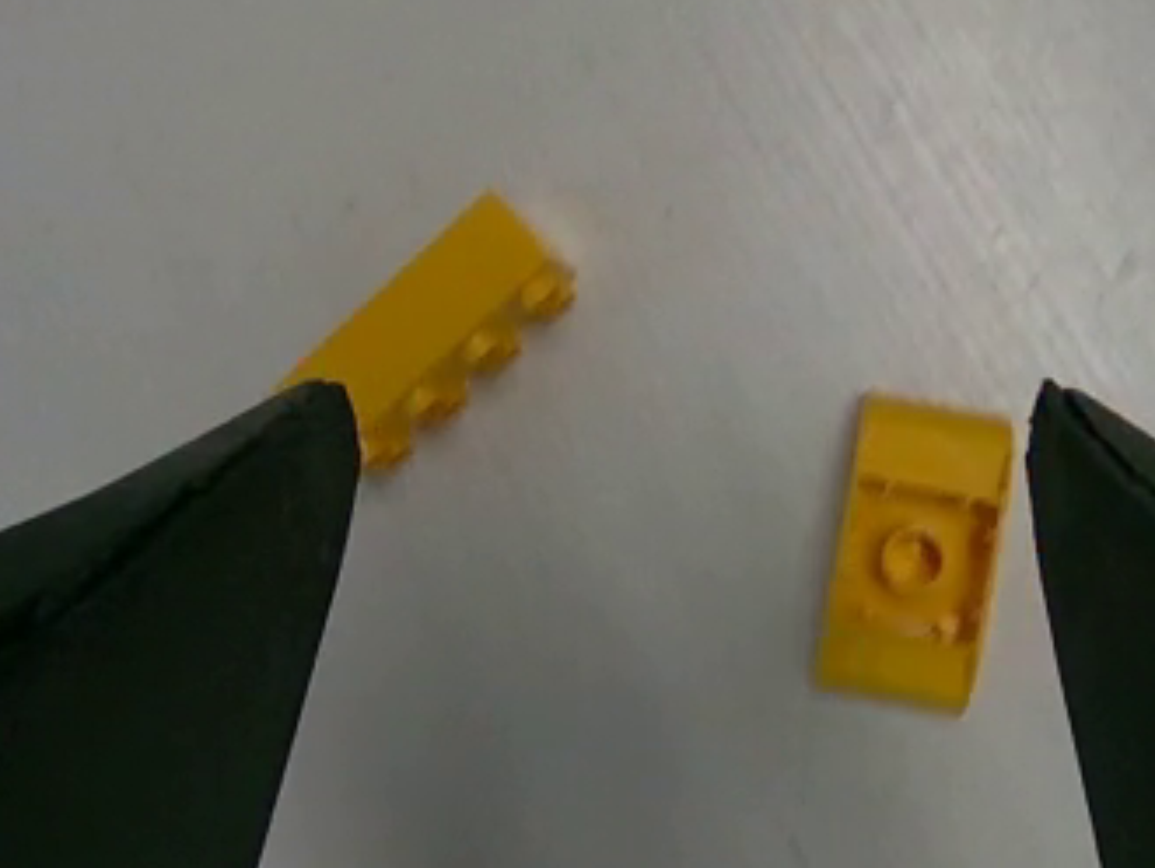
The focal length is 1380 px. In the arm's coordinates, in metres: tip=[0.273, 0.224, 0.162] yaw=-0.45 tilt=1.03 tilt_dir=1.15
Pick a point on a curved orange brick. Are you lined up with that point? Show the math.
Curved orange brick: at (908, 547)
Spot straight below the gripper: (756, 438)
Gap right in the picture ≈ 0.032 m
Gap up in the picture ≈ -0.022 m
Picture right, in the arm's axes = (cos(yaw), sin(yaw)) = (cos(-0.45), sin(-0.45)) = (0.900, -0.435)
Picture up, in the arm's axes = (-sin(yaw), cos(yaw)) = (0.435, 0.900)
Move = gap right × picture right + gap up × picture up = 0.032 × (0.900, -0.435) + (-0.022) × (0.435, 0.900) = (0.019, -0.034) m
Goal = tip + move = (0.273, 0.224) + (0.019, -0.034) = (0.292, 0.190) m
Distance to move = √(0.019² + (-0.034)²) = 0.039 m
Lined up (within 0.02 m)? 0.039 ≥ 0.02, so no
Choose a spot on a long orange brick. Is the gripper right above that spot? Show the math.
Long orange brick: at (432, 334)
Spot straight below the gripper: (756, 438)
Gap right in the picture ≈ -0.064 m
Gap up in the picture ≈ 0.020 m
Picture right, in the arm's axes = (cos(yaw), sin(yaw)) = (cos(-0.45), sin(-0.45)) = (0.900, -0.435)
Picture up, in the arm's axes = (-sin(yaw), cos(yaw)) = (0.435, 0.900)
Move = gap right × picture right + gap up × picture up = -0.064 × (0.900, -0.435) + 0.020 × (0.435, 0.900) = (-0.049, 0.046) m
Goal = tip + move = (0.273, 0.224) + (-0.049, 0.046) = (0.224, 0.270) m
Distance to move = √((-0.049)² + 0.046²) = 0.067 m
Lined up (within 0.02 m)? 0.067 ≥ 0.02, so no
